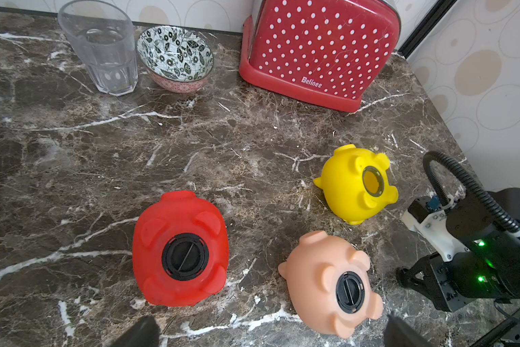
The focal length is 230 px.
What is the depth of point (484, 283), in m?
0.275
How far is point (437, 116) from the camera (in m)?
0.655
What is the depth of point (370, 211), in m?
0.348
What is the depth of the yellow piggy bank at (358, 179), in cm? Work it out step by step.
Actual size ≈ 11.3 cm
Opposite edges: (326, 199), (389, 161)
Size in pixels = √((389 − 326)² + (199 − 161)²) = 74 px
Depth = focal length × actual size ÷ size in pixels = 230 × 11.3 ÷ 74 = 35.1 cm
